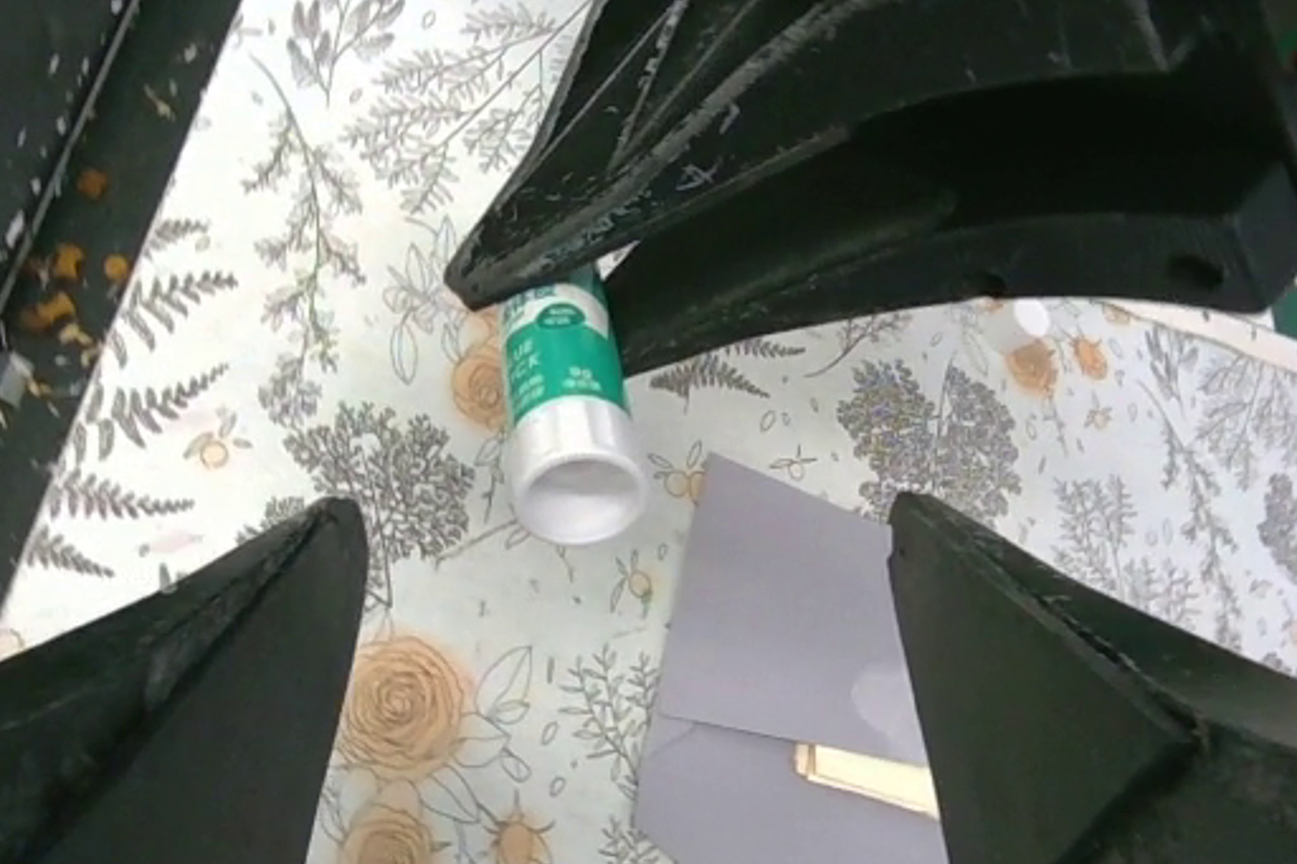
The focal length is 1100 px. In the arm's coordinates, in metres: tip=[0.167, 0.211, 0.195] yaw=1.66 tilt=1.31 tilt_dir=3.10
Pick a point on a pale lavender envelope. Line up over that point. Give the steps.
Pale lavender envelope: pixel (822, 862)
Going straight down, the gripper lands at: (572, 552)
Offset right in the image ≈ 0.159 m
Offset up in the image ≈ -0.045 m
Image right, in the arm's axes = (cos(yaw), sin(yaw)) = (cos(1.66), sin(1.66)) = (-0.089, 0.996)
Image up, in the arm's axes = (-sin(yaw), cos(yaw)) = (-0.996, -0.089)
Move = offset right * image right + offset up * image up = 0.159 * (-0.089, 0.996) + (-0.045) * (-0.996, -0.089) = (0.031, 0.162) m
Target = tip + move = (0.167, 0.211) + (0.031, 0.162) = (0.198, 0.373) m
Length of the move = sqrt(0.031^2 + 0.162^2) = 0.165 m
Lined up to begin with (within 0.02 m)? 0.165 >= 0.02, so no
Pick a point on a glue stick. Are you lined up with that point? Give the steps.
Glue stick: pixel (576, 475)
Going straight down, the gripper lands at: (572, 552)
Offset right in the image ≈ -0.003 m
Offset up in the image ≈ 0.009 m
Image right, in the arm's axes = (cos(yaw), sin(yaw)) = (cos(1.66), sin(1.66)) = (-0.089, 0.996)
Image up, in the arm's axes = (-sin(yaw), cos(yaw)) = (-0.996, -0.089)
Move = offset right * image right + offset up * image up = -0.003 * (-0.089, 0.996) + 0.009 * (-0.996, -0.089) = (-0.009, -0.004) m
Target = tip + move = (0.167, 0.211) + (-0.009, -0.004) = (0.158, 0.207) m
Length of the move = sqrt((-0.009)^2 + (-0.004)^2) = 0.010 m
Lined up (within 0.02 m)? 0.010 < 0.02, so yes
